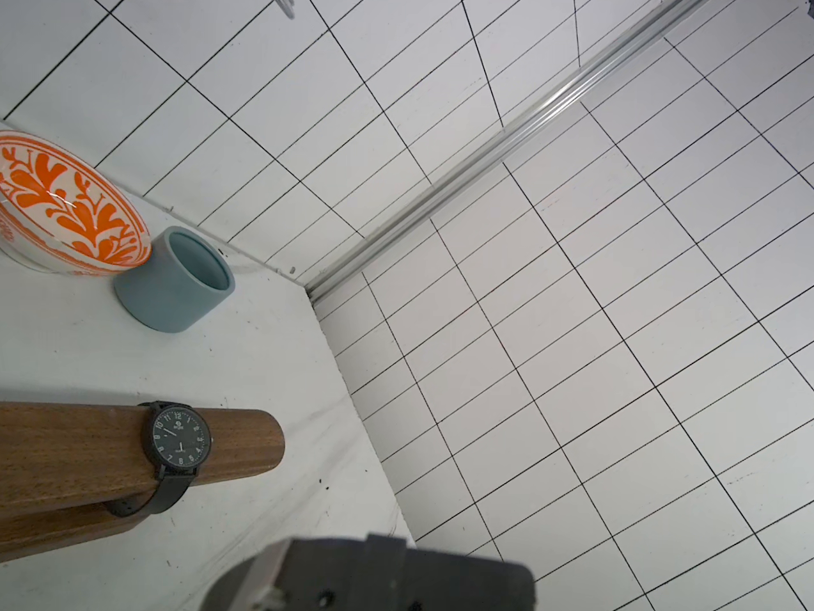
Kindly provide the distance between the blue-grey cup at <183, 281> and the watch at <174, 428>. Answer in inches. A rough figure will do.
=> 7 inches.
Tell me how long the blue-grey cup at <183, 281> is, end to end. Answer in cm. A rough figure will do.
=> 10 centimetres.
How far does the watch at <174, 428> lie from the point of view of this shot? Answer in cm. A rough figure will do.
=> 27 centimetres.
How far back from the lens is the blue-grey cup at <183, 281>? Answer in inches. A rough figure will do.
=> 16 inches.
